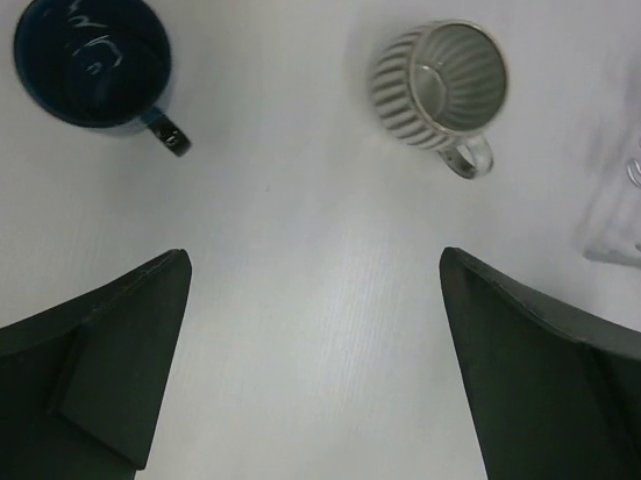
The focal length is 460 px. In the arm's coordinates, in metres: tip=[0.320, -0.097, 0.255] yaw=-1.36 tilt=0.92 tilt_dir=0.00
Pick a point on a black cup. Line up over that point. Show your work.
Black cup: pixel (93, 62)
Where the gripper would land: (240, 230)
Offset right in the image ≈ -0.113 m
Offset up in the image ≈ 0.131 m
Image right, in the arm's axes = (cos(yaw), sin(yaw)) = (cos(-1.36), sin(-1.36)) = (0.209, -0.978)
Image up, in the arm's axes = (-sin(yaw), cos(yaw)) = (0.978, 0.209)
Move = offset right × image right + offset up × image up = -0.113 × (0.209, -0.978) + 0.131 × (0.978, 0.209) = (0.105, 0.138) m
Goal = tip + move = (0.320, -0.097) + (0.105, 0.138) = (0.425, 0.041) m
Length of the move = √(0.105² + 0.138²) = 0.173 m
Already lined up (within 0.02 m)? 0.173 ≥ 0.02, so no
